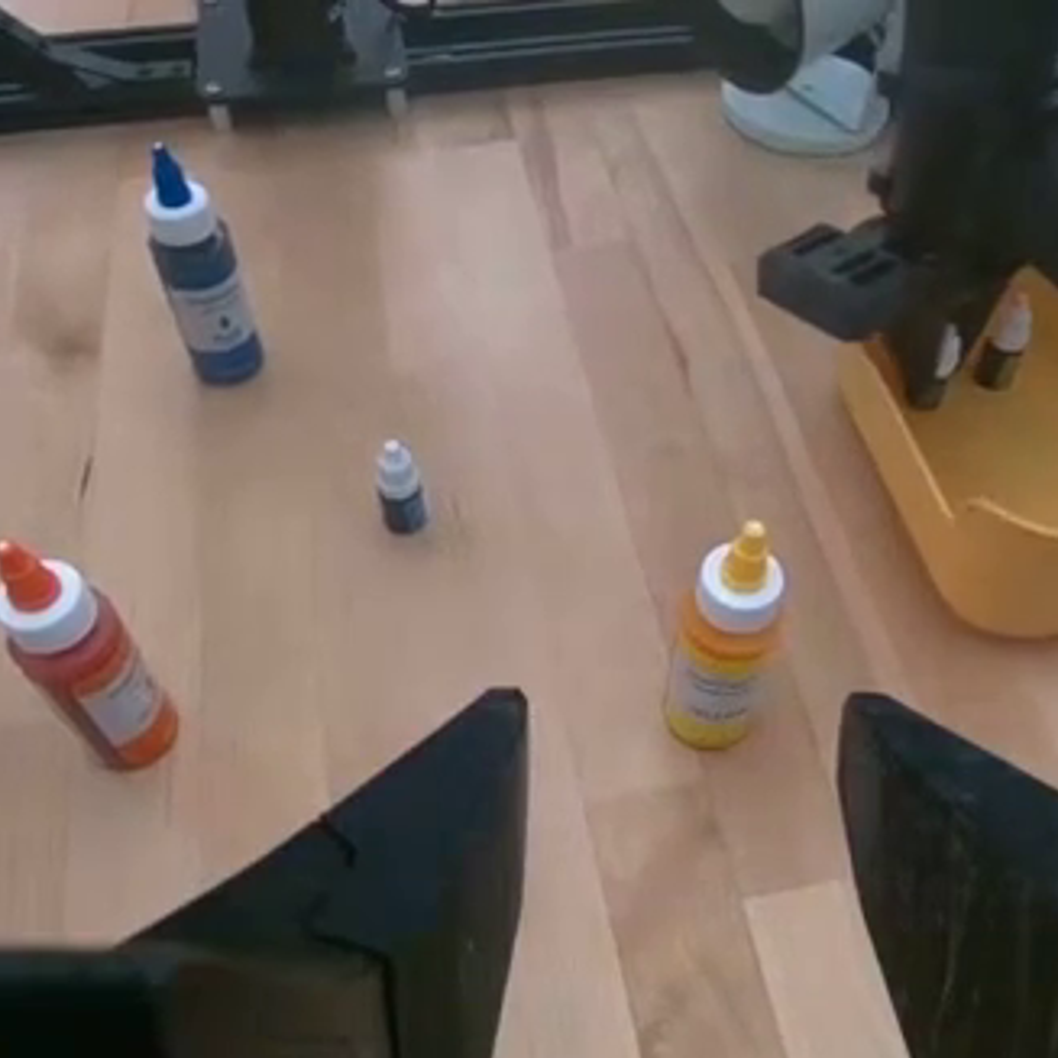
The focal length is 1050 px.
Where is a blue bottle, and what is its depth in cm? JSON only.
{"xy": [186, 231], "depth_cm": 44.5}
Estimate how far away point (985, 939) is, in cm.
7.5
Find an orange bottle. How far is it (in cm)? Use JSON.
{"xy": [69, 642], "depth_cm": 33.0}
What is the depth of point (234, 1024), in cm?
4.4
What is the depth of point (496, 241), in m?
0.582
